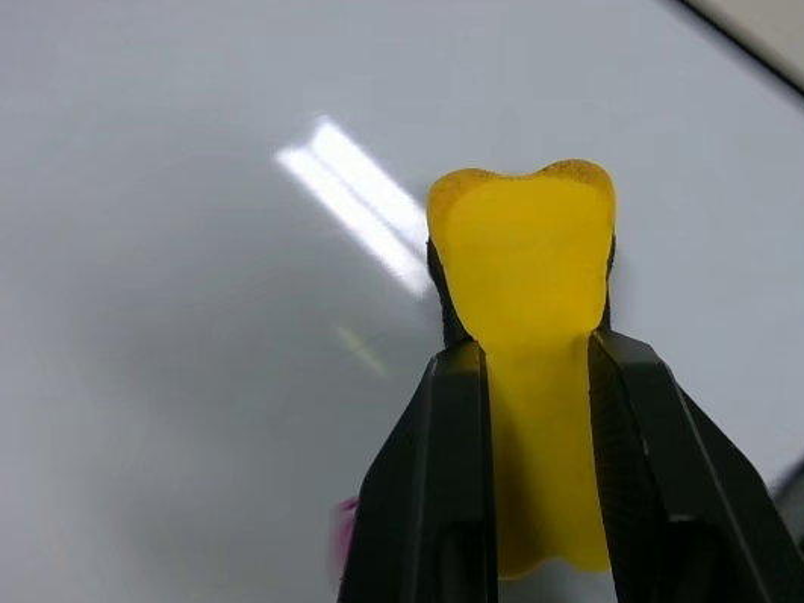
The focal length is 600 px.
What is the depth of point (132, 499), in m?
0.12
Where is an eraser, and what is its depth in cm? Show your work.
Location: (523, 303)
Opposite edges: (519, 174), (539, 563)
Apparent size = √((539 - 519)² + (563 - 174)²) = 390 px
Physical size ≈ 6.7 cm
Depth = focal length × physical size / apparent size = 600 × 6.7 / 390 = 10.3 cm
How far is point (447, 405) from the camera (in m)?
0.07
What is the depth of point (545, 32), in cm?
13.4
